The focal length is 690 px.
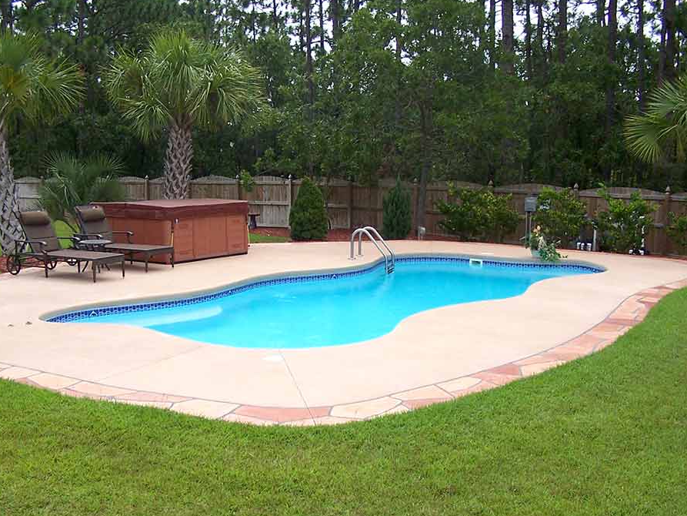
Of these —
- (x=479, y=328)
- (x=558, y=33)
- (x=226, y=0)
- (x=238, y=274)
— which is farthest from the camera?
(x=226, y=0)

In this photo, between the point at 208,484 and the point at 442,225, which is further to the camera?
the point at 442,225

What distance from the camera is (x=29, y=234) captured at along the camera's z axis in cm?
1090

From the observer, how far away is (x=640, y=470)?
12.1ft

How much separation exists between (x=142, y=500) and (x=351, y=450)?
1177 mm

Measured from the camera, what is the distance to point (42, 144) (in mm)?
25747

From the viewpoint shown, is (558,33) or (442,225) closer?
(442,225)

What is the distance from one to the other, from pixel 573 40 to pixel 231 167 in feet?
42.3

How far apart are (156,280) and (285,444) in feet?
22.4

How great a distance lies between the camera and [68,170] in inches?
546

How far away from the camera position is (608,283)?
33.4 ft

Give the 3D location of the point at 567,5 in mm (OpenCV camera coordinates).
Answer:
(8019, -9053, 24698)

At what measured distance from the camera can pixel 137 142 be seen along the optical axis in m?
25.8

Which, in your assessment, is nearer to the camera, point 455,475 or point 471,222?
point 455,475

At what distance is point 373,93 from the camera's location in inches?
640

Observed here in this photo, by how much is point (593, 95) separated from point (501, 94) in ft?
18.5

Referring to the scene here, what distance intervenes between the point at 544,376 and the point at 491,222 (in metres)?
10.9

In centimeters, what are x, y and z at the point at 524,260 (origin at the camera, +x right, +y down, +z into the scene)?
(344, 5, 1317)

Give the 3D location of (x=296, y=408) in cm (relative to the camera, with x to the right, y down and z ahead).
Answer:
(-32, 101, 468)

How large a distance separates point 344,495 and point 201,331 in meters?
5.11

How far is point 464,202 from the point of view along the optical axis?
640 inches

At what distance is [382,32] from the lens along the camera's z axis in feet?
50.9

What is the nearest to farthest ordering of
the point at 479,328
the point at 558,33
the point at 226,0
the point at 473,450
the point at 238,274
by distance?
the point at 473,450, the point at 479,328, the point at 238,274, the point at 558,33, the point at 226,0
